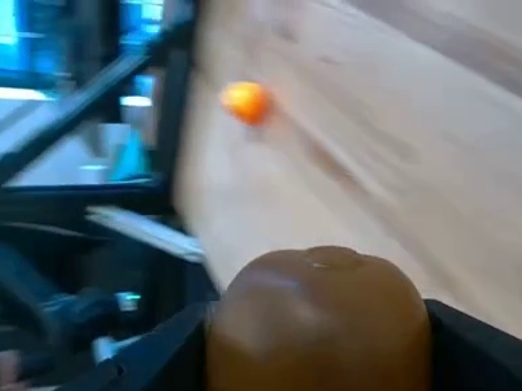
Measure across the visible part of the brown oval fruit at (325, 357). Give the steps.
Real size ~ 4.5 cm
Endpoints: (207, 357), (429, 357)
Size in the image = 429 - 207 = 222 px
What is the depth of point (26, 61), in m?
3.044
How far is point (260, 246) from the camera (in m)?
0.406
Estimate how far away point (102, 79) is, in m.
0.479
